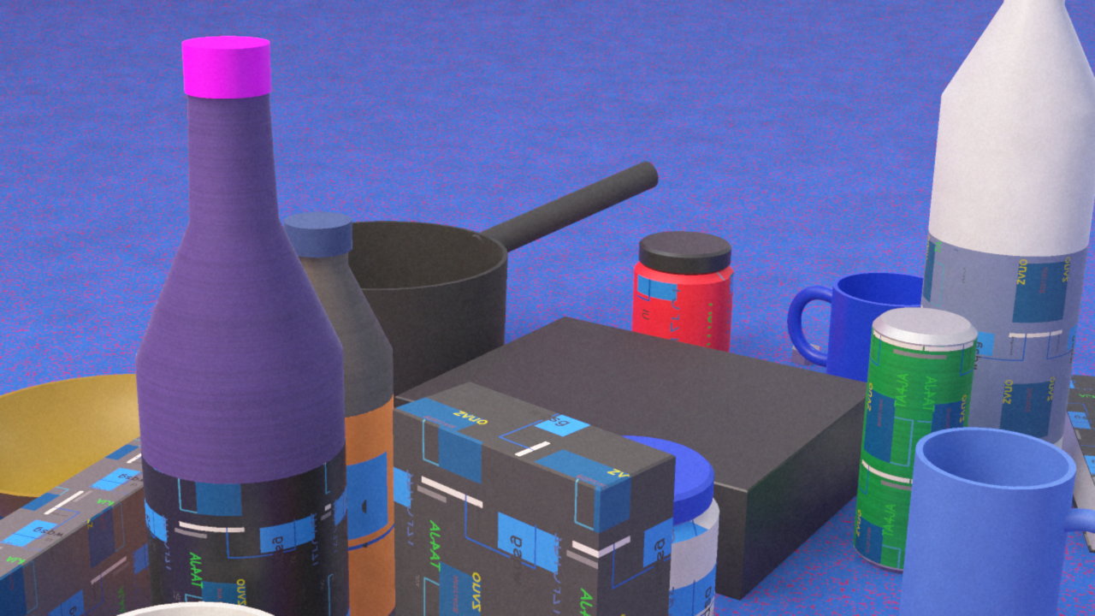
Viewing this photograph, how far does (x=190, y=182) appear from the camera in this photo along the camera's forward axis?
54.0 cm

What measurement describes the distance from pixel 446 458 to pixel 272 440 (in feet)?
0.21

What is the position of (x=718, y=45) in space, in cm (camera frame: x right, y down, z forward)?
(29.8, -45.8, 266.1)

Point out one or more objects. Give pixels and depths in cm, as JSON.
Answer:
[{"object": "can", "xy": [903, 412], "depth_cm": 77.7}, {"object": "bottle", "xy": [241, 375], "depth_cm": 53.3}]

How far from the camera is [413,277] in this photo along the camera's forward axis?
111.8 cm

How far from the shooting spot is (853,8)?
10.550ft

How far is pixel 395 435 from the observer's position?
1.785ft

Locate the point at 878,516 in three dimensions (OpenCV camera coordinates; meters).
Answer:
(0.174, 0.109, 0.801)

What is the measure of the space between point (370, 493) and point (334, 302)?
0.09 metres

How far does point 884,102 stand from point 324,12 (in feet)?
4.18

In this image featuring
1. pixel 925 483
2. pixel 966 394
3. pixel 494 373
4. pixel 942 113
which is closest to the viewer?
pixel 925 483

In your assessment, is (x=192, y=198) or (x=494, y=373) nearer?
(x=192, y=198)

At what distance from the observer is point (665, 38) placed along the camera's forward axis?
274.1 centimetres

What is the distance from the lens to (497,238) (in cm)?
108.3

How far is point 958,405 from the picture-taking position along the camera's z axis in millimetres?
777

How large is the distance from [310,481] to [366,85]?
5.611 ft

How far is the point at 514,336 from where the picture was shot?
1.16 meters

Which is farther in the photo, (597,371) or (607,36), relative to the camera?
(607,36)
